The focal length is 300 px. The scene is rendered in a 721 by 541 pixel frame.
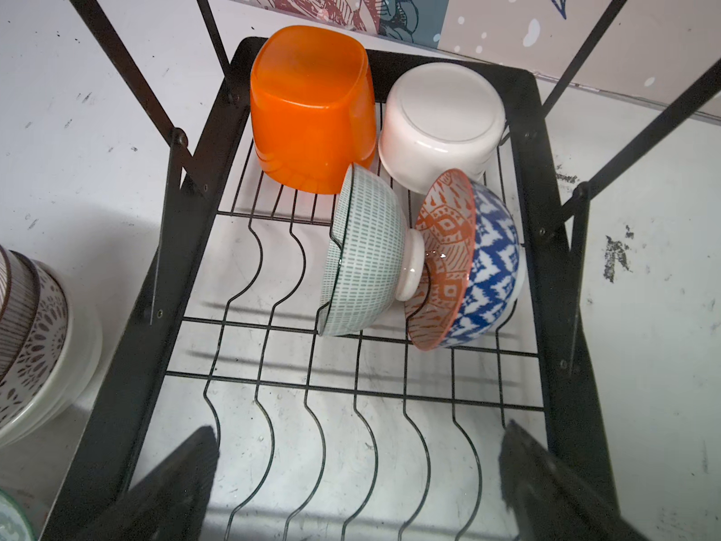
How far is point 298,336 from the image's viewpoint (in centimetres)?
24.6

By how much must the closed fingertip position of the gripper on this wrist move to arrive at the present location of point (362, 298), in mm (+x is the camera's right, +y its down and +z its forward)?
(3, -35, 76)

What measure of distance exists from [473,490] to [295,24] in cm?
52.4

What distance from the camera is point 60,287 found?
0.196m

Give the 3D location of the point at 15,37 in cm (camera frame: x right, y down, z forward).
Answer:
(-43.2, -27.3, 37.5)

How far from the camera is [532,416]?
240 mm

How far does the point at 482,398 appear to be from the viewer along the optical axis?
0.241 metres

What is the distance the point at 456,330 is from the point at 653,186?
33.1cm

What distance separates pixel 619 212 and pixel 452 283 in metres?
0.268

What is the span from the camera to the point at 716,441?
0.240 metres

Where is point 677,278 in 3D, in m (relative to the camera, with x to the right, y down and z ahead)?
(0.302, 0.007, 0.290)

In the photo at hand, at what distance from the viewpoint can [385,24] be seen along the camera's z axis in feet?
1.390

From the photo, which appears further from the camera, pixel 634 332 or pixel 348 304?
pixel 634 332

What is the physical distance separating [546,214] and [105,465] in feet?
1.096

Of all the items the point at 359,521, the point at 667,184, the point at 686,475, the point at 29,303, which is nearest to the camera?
the point at 29,303

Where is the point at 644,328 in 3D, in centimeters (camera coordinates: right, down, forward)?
(25.1, 4.8, 27.1)

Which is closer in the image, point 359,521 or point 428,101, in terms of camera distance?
point 359,521

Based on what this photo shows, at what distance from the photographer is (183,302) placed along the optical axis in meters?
0.224

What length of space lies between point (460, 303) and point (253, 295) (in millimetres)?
173

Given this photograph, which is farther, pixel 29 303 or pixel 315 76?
pixel 315 76

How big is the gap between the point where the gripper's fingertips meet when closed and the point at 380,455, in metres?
0.147

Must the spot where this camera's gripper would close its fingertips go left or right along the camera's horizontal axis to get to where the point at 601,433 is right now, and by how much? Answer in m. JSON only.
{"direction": "right", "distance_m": 0.140}

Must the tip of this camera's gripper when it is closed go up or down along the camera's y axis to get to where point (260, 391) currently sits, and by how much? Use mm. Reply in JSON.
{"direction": "down", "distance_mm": 36}

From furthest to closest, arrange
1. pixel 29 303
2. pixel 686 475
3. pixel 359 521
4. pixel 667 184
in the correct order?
pixel 667 184
pixel 686 475
pixel 359 521
pixel 29 303

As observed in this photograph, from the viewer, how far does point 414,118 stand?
0.806ft

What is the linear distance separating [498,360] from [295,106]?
232mm

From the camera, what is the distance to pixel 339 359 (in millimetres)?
241
